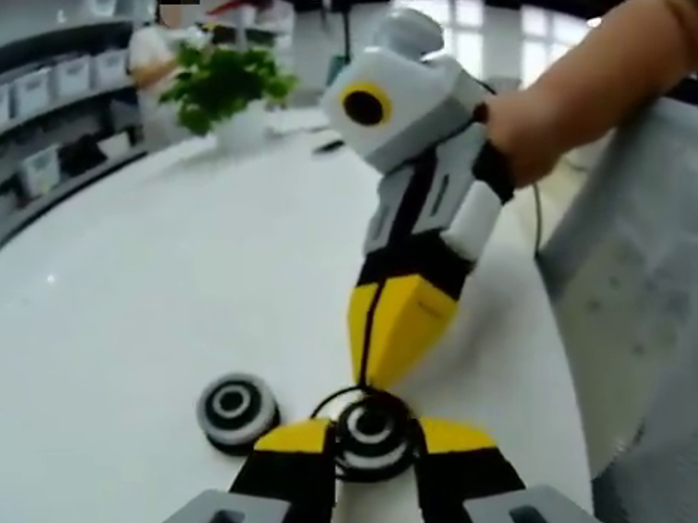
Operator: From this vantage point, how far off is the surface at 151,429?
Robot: 0.139 metres
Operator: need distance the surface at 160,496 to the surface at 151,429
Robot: 0.044 metres
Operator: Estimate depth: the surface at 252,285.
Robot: 0.255 metres
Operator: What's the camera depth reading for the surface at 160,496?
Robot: 0.105 metres
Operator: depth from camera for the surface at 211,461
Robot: 0.127 metres
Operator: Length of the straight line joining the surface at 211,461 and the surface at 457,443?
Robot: 0.123 metres
